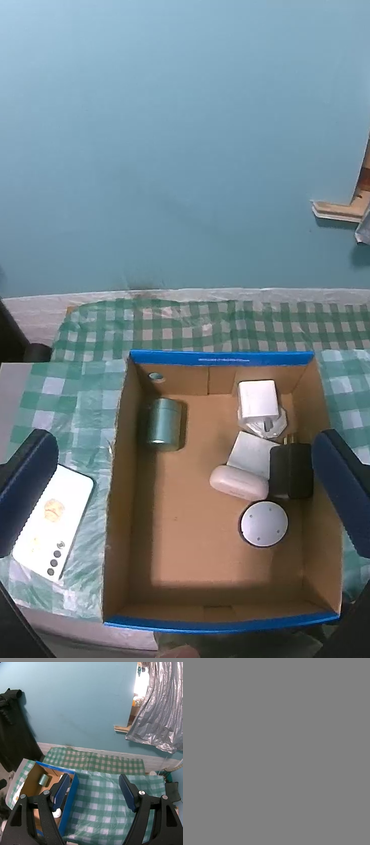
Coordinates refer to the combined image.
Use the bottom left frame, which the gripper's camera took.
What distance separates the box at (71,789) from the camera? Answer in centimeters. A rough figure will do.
Maybe 31 cm.
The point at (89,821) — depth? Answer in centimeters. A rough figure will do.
About 29 cm from the camera.
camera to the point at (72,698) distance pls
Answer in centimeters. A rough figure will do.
The point at (72,698) sits about 56 cm away.
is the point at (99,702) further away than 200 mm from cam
Yes
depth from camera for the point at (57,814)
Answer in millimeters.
About 286 mm.
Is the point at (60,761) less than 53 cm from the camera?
No
